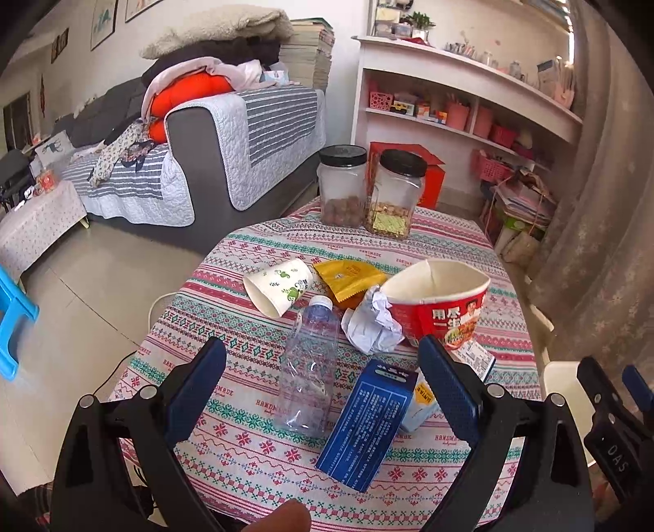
- depth from camera for the paper cup at (278, 287)
- 33.1 cm, roughly.
- distance from camera to the blue box at (368, 418)?
- Looks like 19.8 cm.
- If I'm looking through this camera, how far away is the spot at pixel (475, 329)?
- 34.7 cm or so.
- Say the depth of the yellow wrapper at (348, 278).
- About 35.7 cm from the camera.
